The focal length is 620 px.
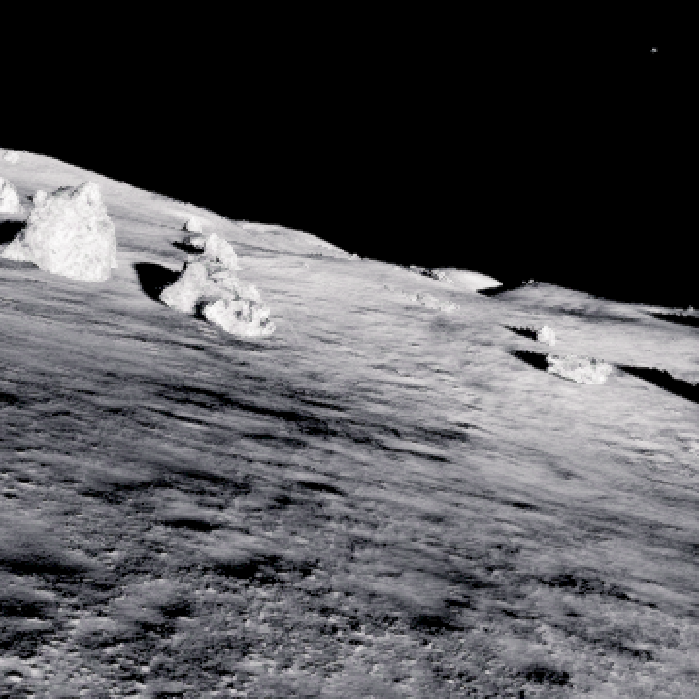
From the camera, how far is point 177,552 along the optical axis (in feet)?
22.2

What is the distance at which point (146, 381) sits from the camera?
48.5ft

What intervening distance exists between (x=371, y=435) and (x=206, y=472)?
26.1 feet

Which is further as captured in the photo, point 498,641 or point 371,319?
point 371,319

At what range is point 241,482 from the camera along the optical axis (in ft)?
32.4

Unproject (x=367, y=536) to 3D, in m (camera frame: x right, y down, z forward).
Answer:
(0.19, 2.69, 9.43)

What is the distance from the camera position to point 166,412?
498 inches

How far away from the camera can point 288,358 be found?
25.2m

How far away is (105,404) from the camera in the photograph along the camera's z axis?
38.5 feet

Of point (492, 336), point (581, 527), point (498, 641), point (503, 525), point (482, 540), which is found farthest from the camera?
point (492, 336)

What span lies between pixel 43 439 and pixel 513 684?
6617 millimetres

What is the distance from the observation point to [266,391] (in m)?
18.6

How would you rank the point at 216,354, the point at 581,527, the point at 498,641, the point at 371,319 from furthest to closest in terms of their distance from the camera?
the point at 371,319, the point at 216,354, the point at 581,527, the point at 498,641

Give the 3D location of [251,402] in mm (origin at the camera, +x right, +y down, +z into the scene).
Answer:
(-2666, 1373, 16313)

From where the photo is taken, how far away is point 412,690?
5.85m

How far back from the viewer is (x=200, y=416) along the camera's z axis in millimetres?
13275

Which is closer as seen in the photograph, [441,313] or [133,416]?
[133,416]

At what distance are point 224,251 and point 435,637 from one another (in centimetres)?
3747

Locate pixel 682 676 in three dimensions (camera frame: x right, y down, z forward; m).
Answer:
(3.79, 3.79, 8.35)

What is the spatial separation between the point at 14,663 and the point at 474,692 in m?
4.09

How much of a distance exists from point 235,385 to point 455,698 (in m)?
12.8

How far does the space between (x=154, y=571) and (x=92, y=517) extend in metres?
1.20

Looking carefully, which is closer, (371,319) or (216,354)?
(216,354)
